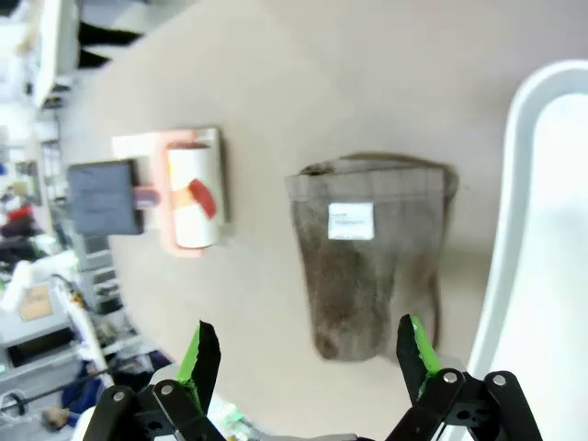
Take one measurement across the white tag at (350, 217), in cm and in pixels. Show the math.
Actual size ~ 2.6 cm
Edges: (350, 203), (350, 239)
Apparent size = 239 - 203 = 36 px
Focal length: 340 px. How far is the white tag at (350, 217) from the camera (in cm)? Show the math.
Depth = focal length * actual size / apparent size = 340 * 2.6 / 36 = 24.6 cm
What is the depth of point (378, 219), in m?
0.227
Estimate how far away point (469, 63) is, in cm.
17.6
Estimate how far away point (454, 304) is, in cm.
22.2
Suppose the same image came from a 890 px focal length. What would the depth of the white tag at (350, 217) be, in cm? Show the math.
Depth = focal length * actual size / apparent size = 890 * 2.6 / 36 = 64.3 cm
